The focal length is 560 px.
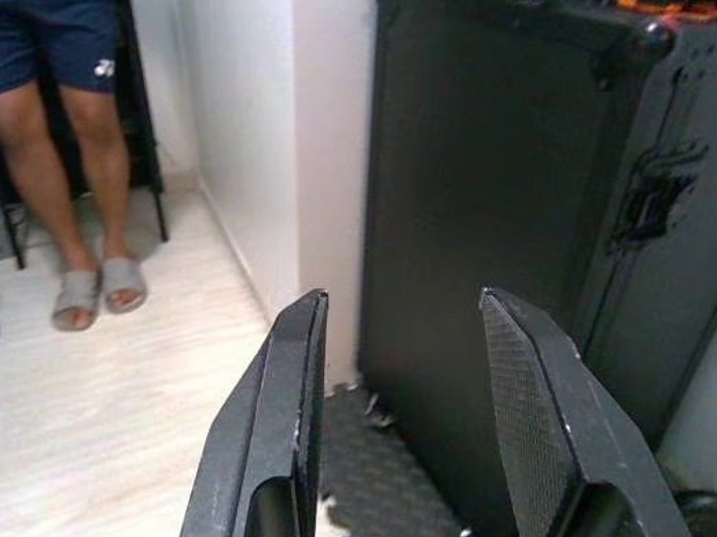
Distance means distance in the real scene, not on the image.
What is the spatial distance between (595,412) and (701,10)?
579mm

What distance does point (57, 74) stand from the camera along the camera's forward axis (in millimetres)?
1156

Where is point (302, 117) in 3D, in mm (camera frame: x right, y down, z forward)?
(-82, -223, 812)

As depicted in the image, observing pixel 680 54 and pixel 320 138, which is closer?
pixel 680 54

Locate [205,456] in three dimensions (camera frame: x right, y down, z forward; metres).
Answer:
(-0.020, 0.024, 0.073)

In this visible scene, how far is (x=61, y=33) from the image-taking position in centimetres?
112.0

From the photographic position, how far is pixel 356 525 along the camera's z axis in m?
0.90

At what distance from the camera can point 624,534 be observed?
6.7 cm

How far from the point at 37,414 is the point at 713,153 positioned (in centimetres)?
115.3

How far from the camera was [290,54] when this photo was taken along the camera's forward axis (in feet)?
2.52

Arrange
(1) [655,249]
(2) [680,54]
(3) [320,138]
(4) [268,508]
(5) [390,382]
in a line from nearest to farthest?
1. (4) [268,508]
2. (2) [680,54]
3. (1) [655,249]
4. (3) [320,138]
5. (5) [390,382]

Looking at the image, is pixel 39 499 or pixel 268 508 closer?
pixel 268 508

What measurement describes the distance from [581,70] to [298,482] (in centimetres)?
49.8

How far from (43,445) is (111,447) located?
12.2 centimetres

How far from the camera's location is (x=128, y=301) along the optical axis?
1.33m

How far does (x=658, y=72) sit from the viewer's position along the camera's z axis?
43.5 cm

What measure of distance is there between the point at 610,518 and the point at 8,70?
1332mm

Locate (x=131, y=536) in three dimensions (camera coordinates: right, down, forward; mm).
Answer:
(-351, 412, 878)

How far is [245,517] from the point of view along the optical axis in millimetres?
65

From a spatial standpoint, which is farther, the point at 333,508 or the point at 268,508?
the point at 333,508

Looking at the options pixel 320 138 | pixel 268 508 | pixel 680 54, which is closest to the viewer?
pixel 268 508

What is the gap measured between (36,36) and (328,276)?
80.9cm

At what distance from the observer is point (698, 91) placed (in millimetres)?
473
